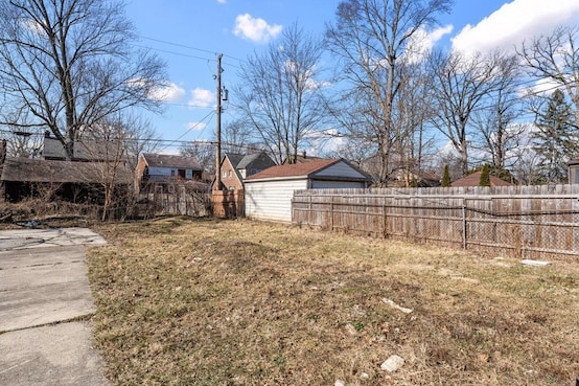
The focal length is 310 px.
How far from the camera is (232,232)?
36.4 feet

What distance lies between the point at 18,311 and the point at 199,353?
267 centimetres

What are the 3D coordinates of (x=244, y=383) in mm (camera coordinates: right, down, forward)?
(-332, 1401, 2232)

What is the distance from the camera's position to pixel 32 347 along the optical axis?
9.28 ft

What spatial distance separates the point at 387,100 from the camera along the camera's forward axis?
16.0 metres

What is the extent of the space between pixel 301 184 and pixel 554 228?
9.00m

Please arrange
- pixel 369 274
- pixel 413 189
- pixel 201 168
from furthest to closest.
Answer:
pixel 201 168 → pixel 413 189 → pixel 369 274

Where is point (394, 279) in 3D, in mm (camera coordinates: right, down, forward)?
(1713, 1417, 4943)

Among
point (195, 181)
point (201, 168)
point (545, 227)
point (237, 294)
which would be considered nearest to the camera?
point (237, 294)

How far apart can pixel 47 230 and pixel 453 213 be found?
513 inches

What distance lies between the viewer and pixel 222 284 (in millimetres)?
4804

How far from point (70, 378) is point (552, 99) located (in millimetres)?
31184

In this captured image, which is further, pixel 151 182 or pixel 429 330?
pixel 151 182

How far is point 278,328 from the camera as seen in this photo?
316 cm

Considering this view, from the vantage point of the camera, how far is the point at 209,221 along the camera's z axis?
14.9 metres

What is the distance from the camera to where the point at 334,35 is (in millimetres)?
17591

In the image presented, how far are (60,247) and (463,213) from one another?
10226 mm

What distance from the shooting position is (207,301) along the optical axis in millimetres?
4003

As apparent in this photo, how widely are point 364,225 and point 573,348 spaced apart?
24.7 ft

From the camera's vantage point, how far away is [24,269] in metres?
5.73

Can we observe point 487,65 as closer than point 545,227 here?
No

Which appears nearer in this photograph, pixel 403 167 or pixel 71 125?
pixel 403 167

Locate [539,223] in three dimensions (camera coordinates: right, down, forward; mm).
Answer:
(5347, 654, 6455)
